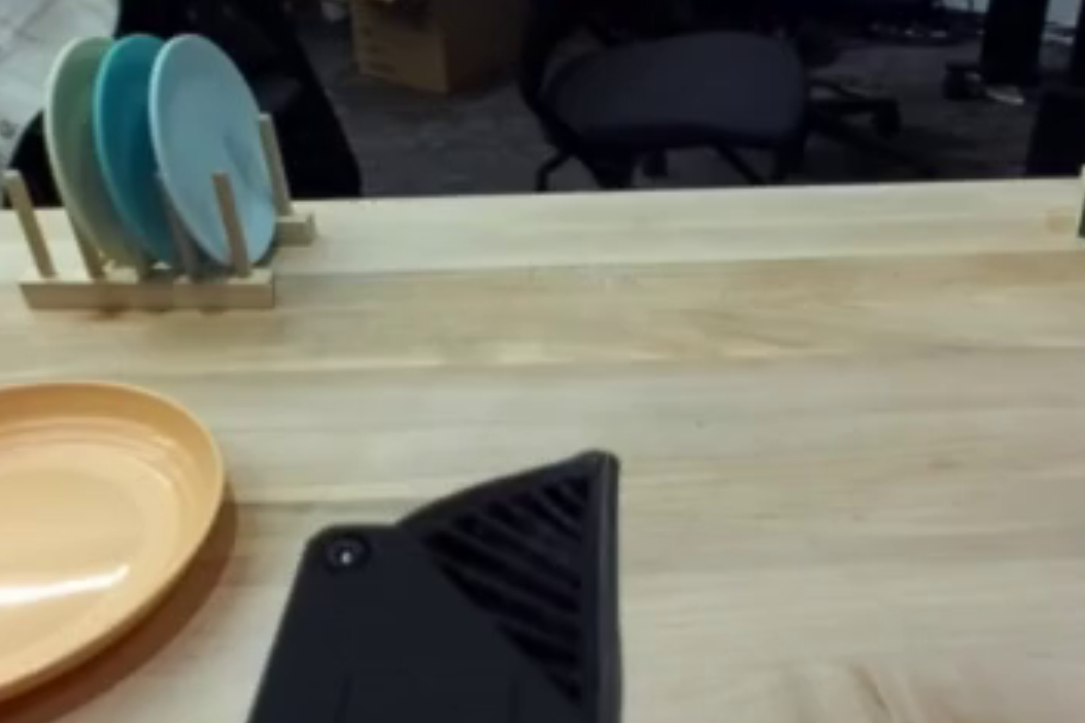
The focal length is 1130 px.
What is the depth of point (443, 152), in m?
2.599
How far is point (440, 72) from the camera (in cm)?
286.0
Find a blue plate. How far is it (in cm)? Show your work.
Location: (125, 149)
Edge pixels: (123, 39), (141, 242)
Apparent size = sqrt((141 - 123)^2 + (242 - 39)^2) = 204 px
True size ≈ 10.2 cm
Distance from the camera = focal length * true size / apparent size = 1130 * 10.2 / 204 = 56.5 cm
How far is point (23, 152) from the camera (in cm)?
108.7
